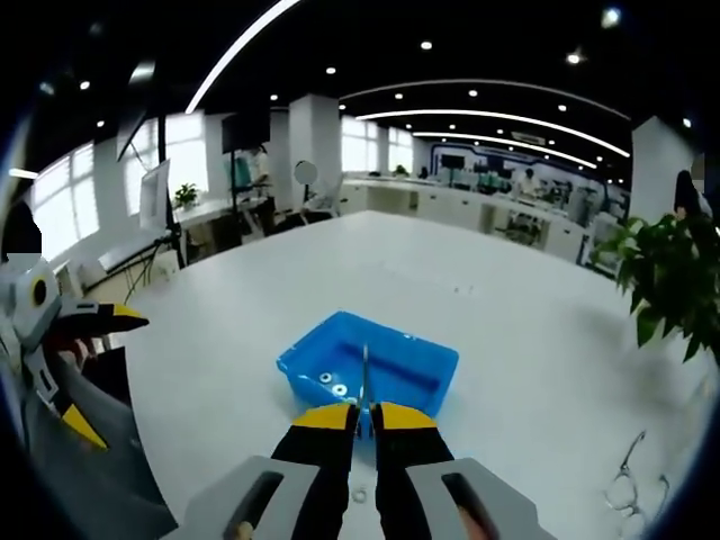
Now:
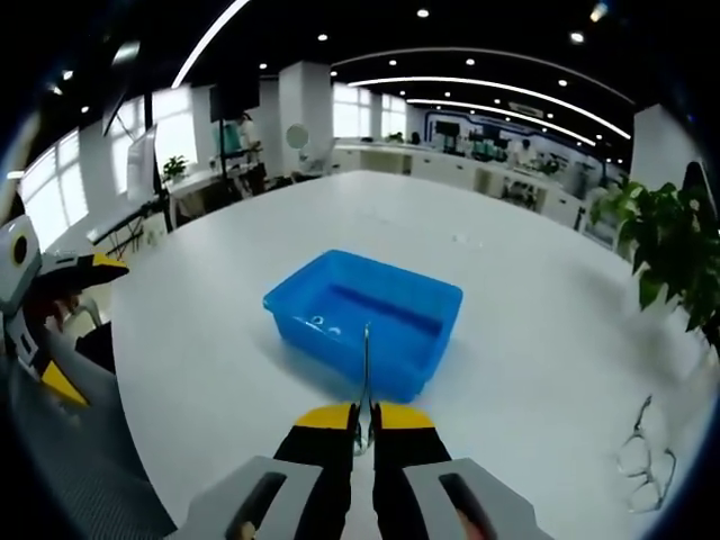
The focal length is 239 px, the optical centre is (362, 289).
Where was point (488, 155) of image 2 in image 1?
[493, 187]
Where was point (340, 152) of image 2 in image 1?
[348, 188]
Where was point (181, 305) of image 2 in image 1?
[196, 350]
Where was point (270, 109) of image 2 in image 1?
[280, 142]
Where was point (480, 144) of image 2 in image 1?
[485, 176]
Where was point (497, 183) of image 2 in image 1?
[502, 216]
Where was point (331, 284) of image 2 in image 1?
[339, 341]
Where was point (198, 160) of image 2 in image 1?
[209, 189]
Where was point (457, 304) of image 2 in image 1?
[453, 366]
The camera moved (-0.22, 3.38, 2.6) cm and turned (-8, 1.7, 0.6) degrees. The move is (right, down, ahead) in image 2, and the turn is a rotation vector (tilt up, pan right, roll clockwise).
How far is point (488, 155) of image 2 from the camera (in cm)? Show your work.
Same point in image 1: (493, 187)
Lens distortion: too large to triangulate
Depth ≈ 404.6 cm
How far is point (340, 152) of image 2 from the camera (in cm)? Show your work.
Same point in image 1: (348, 188)
Lens distortion: too large to triangulate
Depth ≈ 295.1 cm
